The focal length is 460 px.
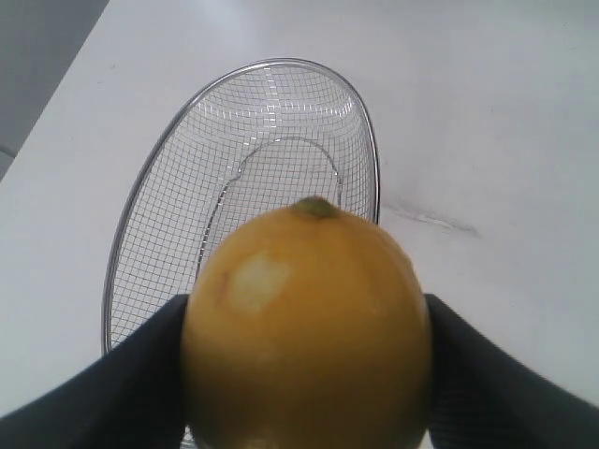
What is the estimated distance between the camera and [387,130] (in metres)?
0.411

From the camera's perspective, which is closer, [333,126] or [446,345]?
[446,345]

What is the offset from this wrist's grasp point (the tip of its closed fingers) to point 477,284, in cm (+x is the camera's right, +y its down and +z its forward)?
(12.9, 2.7, 21.6)

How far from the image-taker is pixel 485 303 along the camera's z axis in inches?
12.97

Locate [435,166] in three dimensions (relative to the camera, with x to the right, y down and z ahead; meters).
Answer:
(0.114, -0.031, 0.382)

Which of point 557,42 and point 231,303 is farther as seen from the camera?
point 557,42

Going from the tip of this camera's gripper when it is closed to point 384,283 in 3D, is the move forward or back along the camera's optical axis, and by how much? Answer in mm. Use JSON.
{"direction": "back", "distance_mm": 30}

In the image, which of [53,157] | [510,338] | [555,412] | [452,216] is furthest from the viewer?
[53,157]

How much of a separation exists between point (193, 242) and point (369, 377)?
0.372 metres

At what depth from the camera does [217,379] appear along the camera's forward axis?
8.5 cm

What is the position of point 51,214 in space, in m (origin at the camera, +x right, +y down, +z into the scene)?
(-0.278, 0.012, 0.524)

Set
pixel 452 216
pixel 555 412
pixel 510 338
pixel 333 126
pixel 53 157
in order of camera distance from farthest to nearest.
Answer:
pixel 53 157
pixel 333 126
pixel 452 216
pixel 510 338
pixel 555 412

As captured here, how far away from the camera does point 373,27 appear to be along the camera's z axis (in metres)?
0.465

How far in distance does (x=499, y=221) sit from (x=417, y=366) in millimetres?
288

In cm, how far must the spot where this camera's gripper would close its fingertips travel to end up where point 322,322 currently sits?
3.9

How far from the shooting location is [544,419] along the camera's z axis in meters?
0.066

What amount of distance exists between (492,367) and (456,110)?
34.7 centimetres

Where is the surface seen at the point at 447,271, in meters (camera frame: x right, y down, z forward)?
(0.113, 0.051, 0.347)

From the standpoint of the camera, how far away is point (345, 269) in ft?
0.285

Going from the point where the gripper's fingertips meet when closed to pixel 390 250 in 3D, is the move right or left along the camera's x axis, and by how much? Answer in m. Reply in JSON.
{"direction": "right", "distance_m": 0.018}

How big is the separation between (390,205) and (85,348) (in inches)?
12.34

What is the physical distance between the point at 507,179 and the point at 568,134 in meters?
0.056

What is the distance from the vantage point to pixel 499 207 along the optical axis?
0.351m

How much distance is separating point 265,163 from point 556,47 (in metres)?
0.269

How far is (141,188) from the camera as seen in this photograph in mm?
450

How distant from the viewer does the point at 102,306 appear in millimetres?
428
